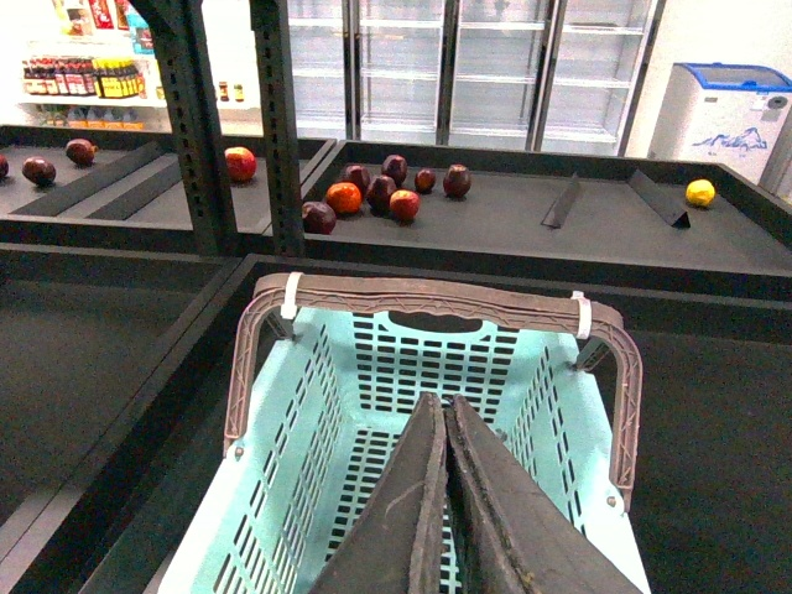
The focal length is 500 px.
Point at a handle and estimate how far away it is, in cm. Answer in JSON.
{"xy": [342, 293], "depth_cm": 35.3}
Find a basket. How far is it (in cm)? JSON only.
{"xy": [337, 389], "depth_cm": 59.9}
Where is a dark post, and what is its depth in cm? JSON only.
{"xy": [279, 55], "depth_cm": 69.9}
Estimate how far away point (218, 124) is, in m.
0.84
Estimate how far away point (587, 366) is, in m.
0.43
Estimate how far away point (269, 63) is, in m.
0.71
